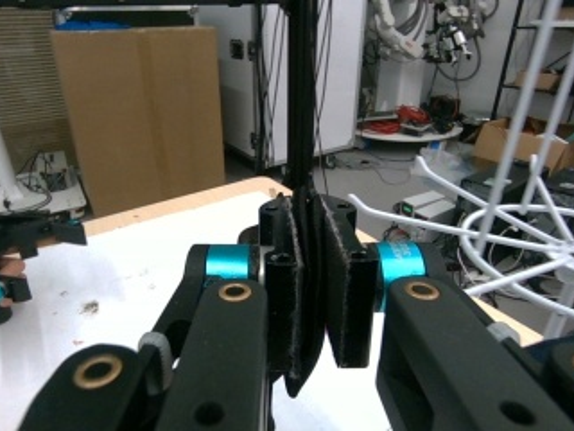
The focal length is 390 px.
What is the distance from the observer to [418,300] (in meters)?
0.07

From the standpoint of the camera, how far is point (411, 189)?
238.7 centimetres

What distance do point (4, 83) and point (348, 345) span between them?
2876 millimetres

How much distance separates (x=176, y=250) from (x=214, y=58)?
66.26 inches

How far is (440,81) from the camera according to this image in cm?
340.7

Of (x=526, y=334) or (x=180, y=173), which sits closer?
(x=526, y=334)

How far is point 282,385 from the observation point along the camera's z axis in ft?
1.17

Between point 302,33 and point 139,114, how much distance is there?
96.7 cm

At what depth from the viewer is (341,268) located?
0.09 m

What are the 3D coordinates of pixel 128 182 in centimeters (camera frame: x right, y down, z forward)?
(-82.9, -17.3, 198.3)

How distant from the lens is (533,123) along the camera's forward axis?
95.26 inches

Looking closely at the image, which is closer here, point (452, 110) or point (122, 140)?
point (122, 140)

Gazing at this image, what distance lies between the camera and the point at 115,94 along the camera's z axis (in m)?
1.79

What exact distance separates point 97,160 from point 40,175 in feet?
1.69

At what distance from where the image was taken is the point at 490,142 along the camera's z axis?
2436mm

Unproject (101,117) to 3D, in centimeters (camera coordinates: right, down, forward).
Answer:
(-88.4, -46.5, 179.7)

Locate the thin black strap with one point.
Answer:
(302, 354)

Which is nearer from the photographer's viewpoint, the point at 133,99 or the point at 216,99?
the point at 133,99
